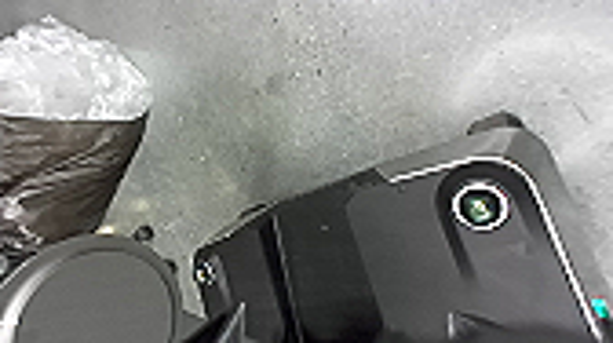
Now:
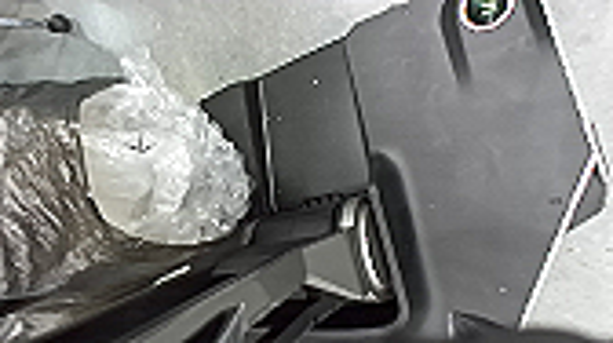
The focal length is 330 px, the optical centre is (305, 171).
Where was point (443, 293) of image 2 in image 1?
out of view
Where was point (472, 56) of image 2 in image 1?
[471, 251]
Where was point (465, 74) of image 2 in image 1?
[466, 268]
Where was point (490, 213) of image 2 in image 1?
out of view
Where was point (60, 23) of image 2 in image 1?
hidden
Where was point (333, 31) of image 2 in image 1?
[342, 129]
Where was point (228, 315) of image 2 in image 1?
on the gripper
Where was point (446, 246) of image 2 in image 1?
out of view
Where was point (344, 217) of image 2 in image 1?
out of view
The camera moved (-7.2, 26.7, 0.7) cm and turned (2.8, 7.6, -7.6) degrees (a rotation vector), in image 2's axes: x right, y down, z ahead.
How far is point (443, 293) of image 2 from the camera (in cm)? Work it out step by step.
In image 1: out of view, so can't triangulate
Estimated depth ≈ 39.0 cm
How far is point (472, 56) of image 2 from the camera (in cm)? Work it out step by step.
In image 1: (471, 251)
Lens distortion: small
Corrected for the turn = (471, 251) rotated by (-2.8, -7.6, 7.6) degrees = (409, 281)
Parallax in y = 281 − 56 = 225 px
Pixels from centre = 281 − 171 = 110 px
Depth = (focal length × move down − pixels from centre × move ahead) ÷ parallax = (330 × 26.7 − 110 × 0.7) ÷ 225 = (8811 − 77) ÷ 225 = 8734 ÷ 225 = 38.8 cm
